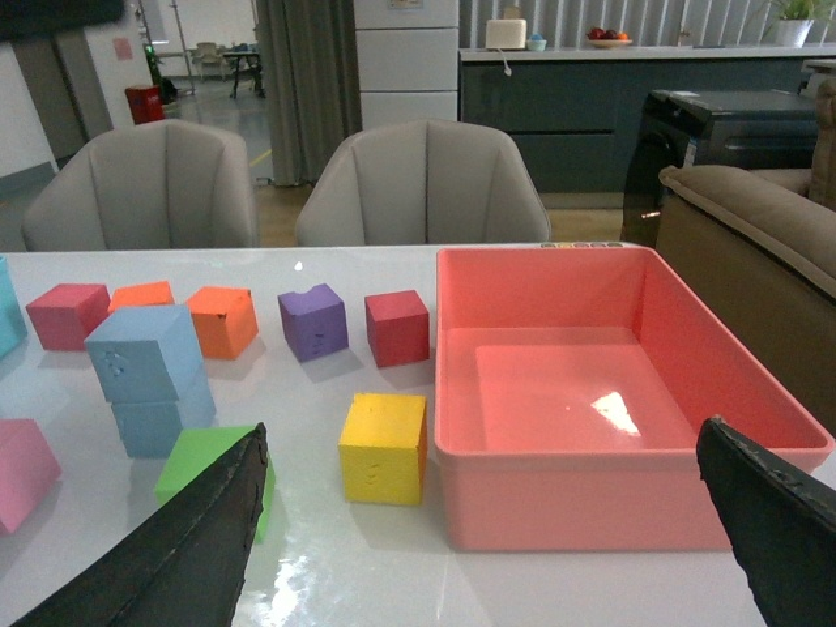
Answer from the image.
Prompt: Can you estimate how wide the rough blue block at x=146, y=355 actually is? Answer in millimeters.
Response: Around 86 mm across.

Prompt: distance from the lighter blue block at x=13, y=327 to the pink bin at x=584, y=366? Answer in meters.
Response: 0.672 m

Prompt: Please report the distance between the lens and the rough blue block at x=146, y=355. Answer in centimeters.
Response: Somewhere near 40.4 cm.

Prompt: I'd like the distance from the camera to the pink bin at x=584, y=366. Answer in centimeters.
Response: Maybe 56.6 cm.

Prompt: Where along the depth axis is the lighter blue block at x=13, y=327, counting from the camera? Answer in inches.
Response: Approximately 24.4 in.

